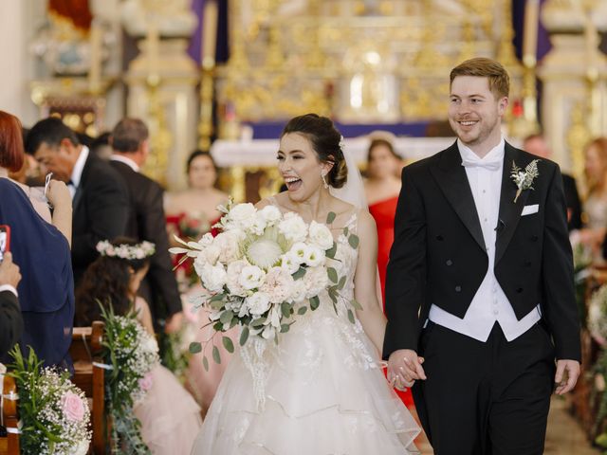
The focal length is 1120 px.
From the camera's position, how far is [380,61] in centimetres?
1431

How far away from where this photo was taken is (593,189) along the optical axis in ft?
31.7

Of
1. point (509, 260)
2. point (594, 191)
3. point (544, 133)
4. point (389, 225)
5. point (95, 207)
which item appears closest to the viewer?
point (509, 260)

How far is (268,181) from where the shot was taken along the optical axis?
45.5 ft

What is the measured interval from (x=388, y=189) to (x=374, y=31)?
6.80 m

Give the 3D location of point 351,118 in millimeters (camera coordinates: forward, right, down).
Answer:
(14031, 597, -1354)

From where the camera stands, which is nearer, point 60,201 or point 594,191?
point 60,201

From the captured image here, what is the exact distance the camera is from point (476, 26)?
1456cm

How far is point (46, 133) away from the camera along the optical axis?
6398mm

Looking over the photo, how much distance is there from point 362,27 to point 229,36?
5.98ft

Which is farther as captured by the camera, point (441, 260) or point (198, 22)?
point (198, 22)

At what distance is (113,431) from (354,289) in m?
1.58

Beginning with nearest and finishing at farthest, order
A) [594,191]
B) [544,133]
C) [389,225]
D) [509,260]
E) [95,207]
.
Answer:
[509,260], [95,207], [389,225], [594,191], [544,133]

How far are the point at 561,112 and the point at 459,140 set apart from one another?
378 inches

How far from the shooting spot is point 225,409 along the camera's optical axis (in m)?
4.74

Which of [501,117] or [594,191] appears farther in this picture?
[594,191]

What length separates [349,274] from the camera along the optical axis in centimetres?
498

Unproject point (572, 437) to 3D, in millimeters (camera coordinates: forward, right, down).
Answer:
(8102, 1936, 1513)

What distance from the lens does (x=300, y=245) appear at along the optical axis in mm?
4555

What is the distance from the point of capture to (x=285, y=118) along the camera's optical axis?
568 inches

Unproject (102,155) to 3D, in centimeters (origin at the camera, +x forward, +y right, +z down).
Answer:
(880, -157, -56)

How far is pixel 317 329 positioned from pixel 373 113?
31.1 feet

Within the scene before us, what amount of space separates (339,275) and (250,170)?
9008 mm
